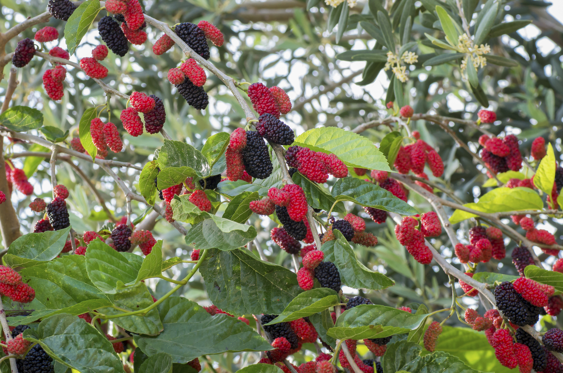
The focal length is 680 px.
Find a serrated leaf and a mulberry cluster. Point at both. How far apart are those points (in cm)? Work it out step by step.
Serrated leaf: at (198, 332), depth ~ 34.6 cm
Mulberry cluster: at (315, 164), depth ~ 32.1 cm
Offset across the image ~ 10.3 cm
Depth offset = 34.6 - 32.1 = 2.5 cm
Total distance = sqrt(offset across the image**2 + depth offset**2) = sqrt(10.3**2 + 2.5**2) = 10.6 cm
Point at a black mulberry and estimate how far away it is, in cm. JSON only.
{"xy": [257, 156], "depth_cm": 32.3}
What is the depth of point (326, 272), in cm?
31.7
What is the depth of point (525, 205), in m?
0.452
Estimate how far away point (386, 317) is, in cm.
31.3
